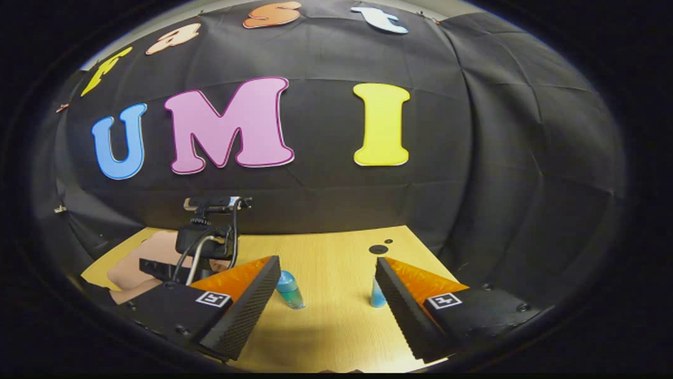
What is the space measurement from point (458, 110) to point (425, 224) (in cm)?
48.3

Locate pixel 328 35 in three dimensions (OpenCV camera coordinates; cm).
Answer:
(-1.3, -48.9, 40.3)

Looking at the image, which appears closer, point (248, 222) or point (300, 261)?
point (300, 261)

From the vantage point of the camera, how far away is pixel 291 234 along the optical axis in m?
0.644

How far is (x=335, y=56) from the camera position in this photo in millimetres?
430

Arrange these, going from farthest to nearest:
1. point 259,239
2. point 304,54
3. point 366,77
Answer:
1. point 259,239
2. point 366,77
3. point 304,54

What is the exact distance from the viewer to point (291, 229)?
2.054ft

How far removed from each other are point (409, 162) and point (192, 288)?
60.5cm

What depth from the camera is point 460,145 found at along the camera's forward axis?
0.589 m

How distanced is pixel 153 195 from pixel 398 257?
2.623ft

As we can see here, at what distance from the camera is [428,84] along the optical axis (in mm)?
501

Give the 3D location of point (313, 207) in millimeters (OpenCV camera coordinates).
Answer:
(-68, 61, 589)

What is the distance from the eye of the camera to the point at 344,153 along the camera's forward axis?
53.0 centimetres

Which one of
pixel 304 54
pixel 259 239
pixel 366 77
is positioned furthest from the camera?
pixel 259 239

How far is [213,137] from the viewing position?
443mm

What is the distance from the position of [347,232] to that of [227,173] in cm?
43.8

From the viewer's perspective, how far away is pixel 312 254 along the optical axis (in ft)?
1.796

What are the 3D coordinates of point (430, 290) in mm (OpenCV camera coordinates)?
(52, 63, 89)

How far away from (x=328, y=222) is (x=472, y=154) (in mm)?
588

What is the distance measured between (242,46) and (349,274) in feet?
2.468

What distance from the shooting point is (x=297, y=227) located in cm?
62.3

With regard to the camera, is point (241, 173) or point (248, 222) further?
point (248, 222)

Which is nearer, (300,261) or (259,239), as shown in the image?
(300,261)
